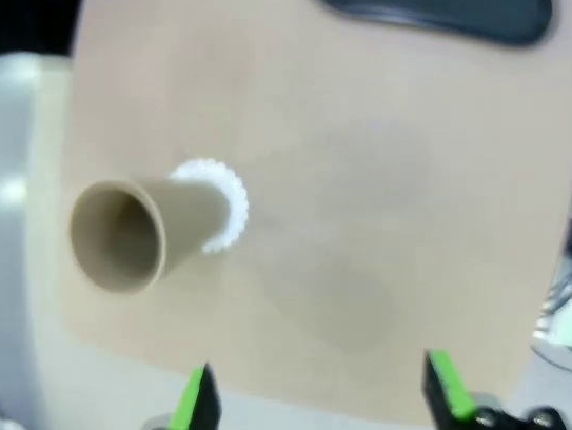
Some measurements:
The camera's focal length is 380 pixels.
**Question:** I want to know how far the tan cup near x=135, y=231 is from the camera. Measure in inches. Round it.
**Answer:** 13 in

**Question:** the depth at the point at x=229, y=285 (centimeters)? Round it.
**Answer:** 41 cm

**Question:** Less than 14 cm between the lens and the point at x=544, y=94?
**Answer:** No

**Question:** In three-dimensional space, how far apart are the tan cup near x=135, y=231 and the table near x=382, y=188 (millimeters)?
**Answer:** 235 mm

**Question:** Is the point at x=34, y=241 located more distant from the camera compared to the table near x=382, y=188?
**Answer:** Yes

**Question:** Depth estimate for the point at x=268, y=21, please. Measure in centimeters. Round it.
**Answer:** 36 cm

